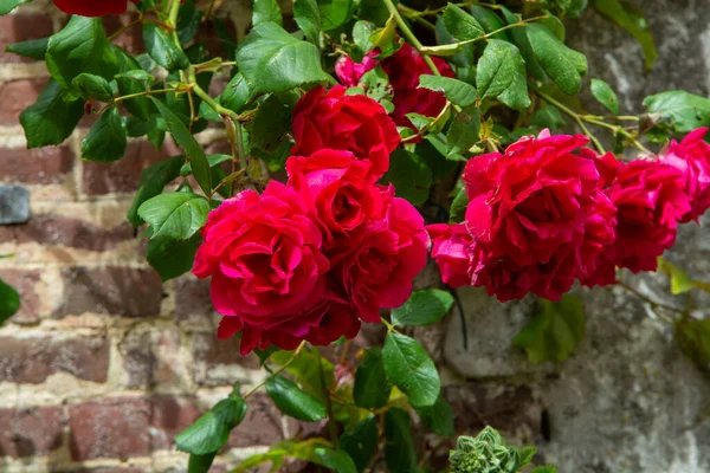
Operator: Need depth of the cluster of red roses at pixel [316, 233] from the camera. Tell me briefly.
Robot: Approximately 77.6 centimetres.
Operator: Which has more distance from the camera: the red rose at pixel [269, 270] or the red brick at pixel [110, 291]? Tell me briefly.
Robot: The more distant is the red brick.
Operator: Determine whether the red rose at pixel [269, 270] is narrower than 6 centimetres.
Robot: no
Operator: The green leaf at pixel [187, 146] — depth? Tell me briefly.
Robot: Somewhere near 85.2 centimetres.
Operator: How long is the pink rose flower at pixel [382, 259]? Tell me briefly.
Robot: Best guess, 8.6 centimetres.
